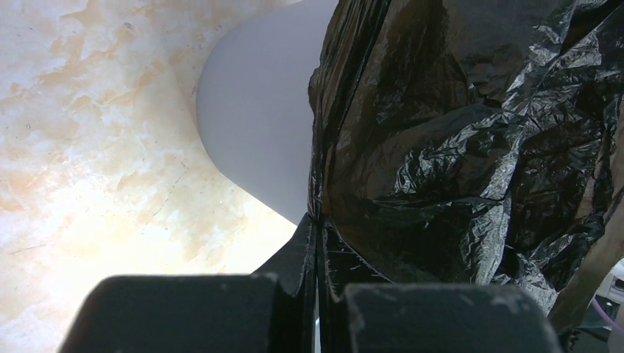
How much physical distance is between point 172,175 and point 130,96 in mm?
77

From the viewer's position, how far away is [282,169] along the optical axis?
0.810 feet

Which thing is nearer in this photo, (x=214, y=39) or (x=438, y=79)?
(x=438, y=79)

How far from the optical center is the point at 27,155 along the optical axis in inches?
8.79

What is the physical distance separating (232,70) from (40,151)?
152mm

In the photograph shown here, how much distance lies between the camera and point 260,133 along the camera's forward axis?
0.825ft

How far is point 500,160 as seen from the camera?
0.131 meters

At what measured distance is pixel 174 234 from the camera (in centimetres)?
31.2

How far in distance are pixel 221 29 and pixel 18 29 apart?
14.5 cm

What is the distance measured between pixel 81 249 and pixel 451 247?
283 millimetres

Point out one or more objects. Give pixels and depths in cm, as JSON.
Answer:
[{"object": "bag", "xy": [471, 125], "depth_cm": 13.0}]

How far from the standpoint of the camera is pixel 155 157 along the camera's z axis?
0.283 meters

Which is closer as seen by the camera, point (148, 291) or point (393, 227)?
point (148, 291)

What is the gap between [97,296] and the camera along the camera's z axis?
0.110ft

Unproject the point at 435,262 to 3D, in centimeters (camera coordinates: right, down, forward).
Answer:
(5.3, 3.8, 14.2)

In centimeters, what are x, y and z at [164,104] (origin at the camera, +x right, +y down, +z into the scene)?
(-13.4, -6.3, 27.8)

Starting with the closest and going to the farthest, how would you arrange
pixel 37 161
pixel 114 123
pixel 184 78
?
pixel 37 161 → pixel 114 123 → pixel 184 78

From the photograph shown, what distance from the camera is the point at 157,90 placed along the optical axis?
10.69 inches
